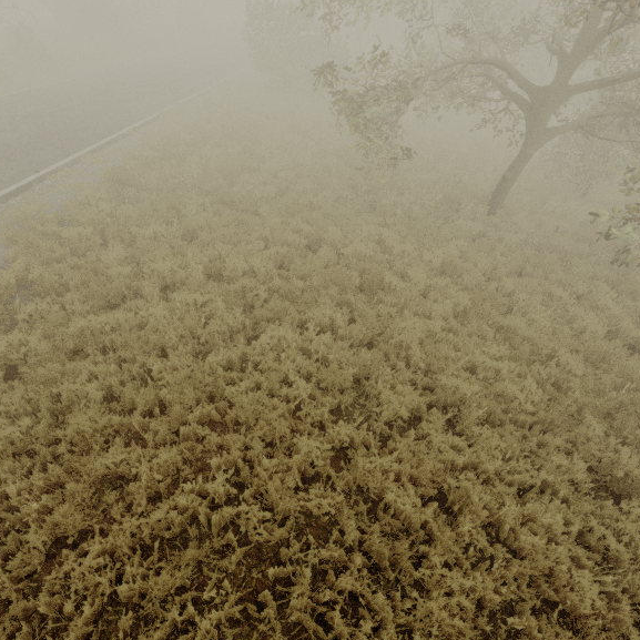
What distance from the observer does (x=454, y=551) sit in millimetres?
4672

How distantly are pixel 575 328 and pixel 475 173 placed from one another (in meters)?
9.52

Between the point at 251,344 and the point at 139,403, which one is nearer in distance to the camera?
the point at 139,403

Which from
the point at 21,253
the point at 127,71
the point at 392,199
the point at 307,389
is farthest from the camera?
the point at 127,71

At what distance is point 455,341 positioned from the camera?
7323 mm

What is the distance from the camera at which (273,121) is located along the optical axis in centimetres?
1774

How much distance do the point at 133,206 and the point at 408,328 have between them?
8421 millimetres

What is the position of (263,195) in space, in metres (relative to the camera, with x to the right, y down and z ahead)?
(-1.82, -3.98, 11.26)

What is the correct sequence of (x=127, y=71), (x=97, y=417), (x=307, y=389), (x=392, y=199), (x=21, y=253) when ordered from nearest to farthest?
1. (x=97, y=417)
2. (x=307, y=389)
3. (x=21, y=253)
4. (x=392, y=199)
5. (x=127, y=71)

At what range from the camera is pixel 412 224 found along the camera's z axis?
34.7 feet

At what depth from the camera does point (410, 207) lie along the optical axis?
1221 cm

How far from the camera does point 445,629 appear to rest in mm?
3923

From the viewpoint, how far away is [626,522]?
4957 mm

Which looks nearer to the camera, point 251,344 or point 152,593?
point 152,593

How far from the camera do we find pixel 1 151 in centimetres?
1132

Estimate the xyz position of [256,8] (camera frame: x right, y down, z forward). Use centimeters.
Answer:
(-350, -1716, 1926)

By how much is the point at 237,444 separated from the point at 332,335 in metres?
3.06

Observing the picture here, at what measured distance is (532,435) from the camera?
6.04 metres

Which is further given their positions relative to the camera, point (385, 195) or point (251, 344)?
point (385, 195)

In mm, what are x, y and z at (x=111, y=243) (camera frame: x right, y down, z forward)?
(-4995, -1834, 8283)

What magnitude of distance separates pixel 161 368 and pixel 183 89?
21597 millimetres

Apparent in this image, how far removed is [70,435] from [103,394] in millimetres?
1162
